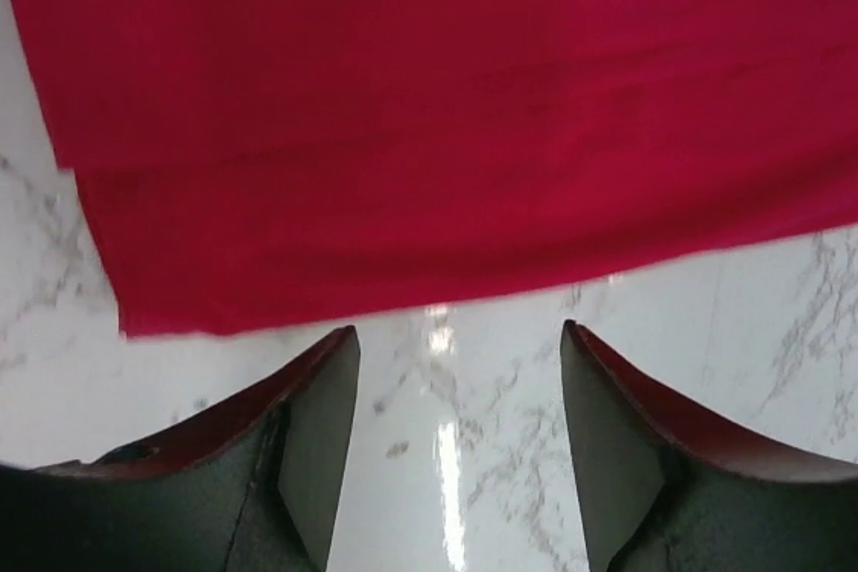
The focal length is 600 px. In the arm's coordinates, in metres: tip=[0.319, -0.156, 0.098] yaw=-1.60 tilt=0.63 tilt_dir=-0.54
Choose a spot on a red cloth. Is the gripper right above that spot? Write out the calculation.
Red cloth: at (335, 108)
Going straight down, the gripper lands at: (383, 246)
Offset right in the image ≈ -0.015 m
Offset up in the image ≈ 0.052 m
Image right, in the arm's axes = (cos(yaw), sin(yaw)) = (cos(-1.60), sin(-1.60)) = (-0.029, -1.000)
Image up, in the arm's axes = (-sin(yaw), cos(yaw)) = (1.000, -0.029)
Move = offset right × image right + offset up × image up = -0.015 × (-0.029, -1.000) + 0.052 × (1.000, -0.029) = (0.052, 0.013) m
Goal = tip + move = (0.319, -0.156) + (0.052, 0.013) = (0.371, -0.143) m
Distance to move = √(0.052² + 0.013²) = 0.054 m
Lined up (within 0.02 m)? 0.054 ≥ 0.02, so no
